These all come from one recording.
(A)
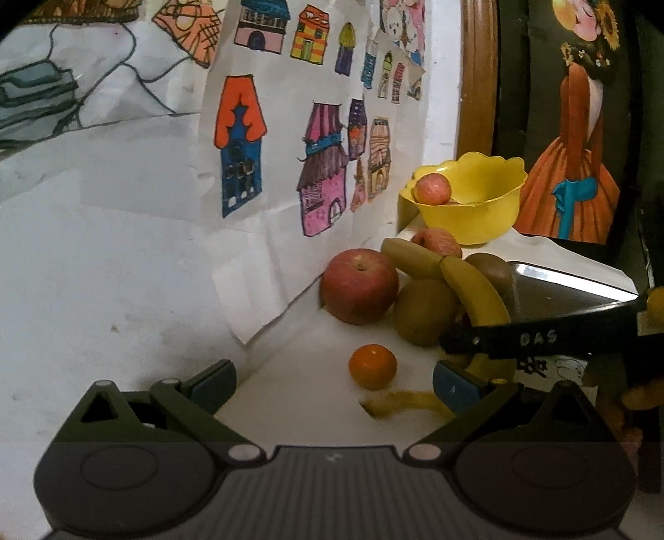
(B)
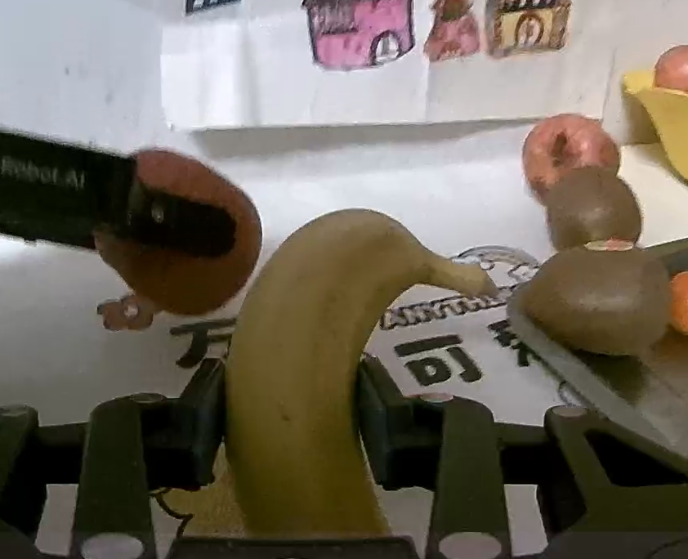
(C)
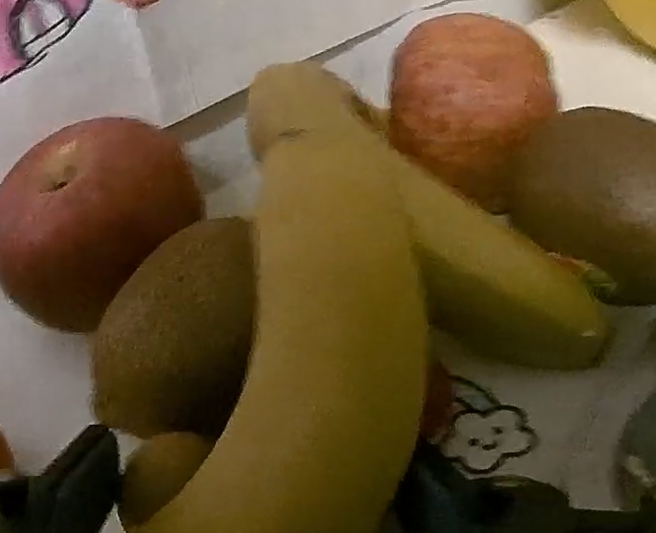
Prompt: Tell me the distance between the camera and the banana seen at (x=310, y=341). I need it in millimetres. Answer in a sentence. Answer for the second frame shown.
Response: I'd estimate 118 millimetres.

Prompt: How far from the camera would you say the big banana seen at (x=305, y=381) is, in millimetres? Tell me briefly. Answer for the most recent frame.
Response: About 136 millimetres.

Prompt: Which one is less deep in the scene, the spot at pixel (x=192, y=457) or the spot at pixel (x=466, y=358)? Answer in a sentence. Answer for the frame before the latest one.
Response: The spot at pixel (x=192, y=457) is nearer the lens.

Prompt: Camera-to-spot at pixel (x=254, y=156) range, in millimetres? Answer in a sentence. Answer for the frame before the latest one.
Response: It's 400 millimetres away.

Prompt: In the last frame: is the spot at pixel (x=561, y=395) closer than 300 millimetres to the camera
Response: yes

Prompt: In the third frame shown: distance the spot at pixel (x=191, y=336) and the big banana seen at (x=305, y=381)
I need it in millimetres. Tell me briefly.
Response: Close to 42 millimetres.

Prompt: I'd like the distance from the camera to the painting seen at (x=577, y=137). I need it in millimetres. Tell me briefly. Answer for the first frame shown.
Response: About 672 millimetres from the camera.

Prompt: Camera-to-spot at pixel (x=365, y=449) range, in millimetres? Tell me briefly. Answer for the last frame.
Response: Around 131 millimetres.

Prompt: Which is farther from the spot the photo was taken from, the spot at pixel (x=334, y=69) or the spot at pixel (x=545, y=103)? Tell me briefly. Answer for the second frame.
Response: Looks like the spot at pixel (x=545, y=103).

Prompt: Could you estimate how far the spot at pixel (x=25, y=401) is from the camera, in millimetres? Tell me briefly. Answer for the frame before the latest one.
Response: 220 millimetres.

